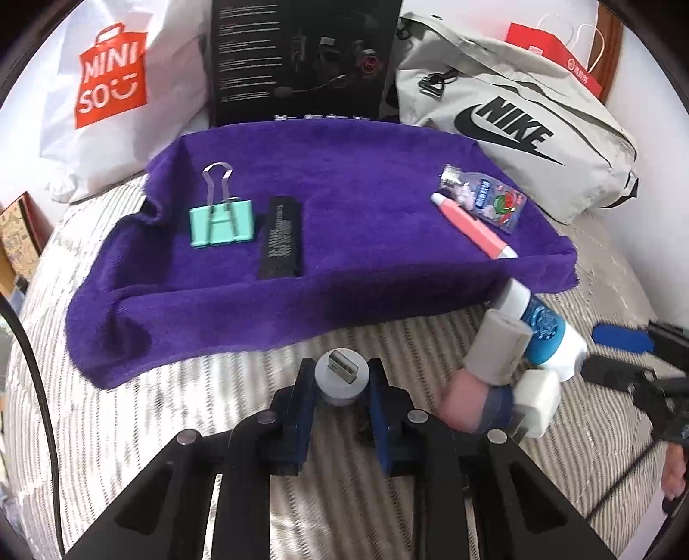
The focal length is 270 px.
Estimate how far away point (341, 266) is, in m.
0.160
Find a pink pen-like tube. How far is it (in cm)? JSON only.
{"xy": [474, 225], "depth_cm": 18.3}
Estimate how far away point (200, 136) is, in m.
0.197
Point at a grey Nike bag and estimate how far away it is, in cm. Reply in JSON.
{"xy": [517, 121], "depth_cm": 20.4}
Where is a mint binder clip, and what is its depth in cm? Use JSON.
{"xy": [222, 222], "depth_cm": 15.4}
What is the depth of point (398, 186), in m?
0.220
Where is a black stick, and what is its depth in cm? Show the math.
Pixel: (281, 237)
Edge pixels: (263, 238), (300, 238)
Span in pixels = 300 − 263 = 37 px
Actual span ≈ 2.2 cm
Depth = focal length × actual span / span in pixels = 270 × 2.2 / 37 = 16.1 cm
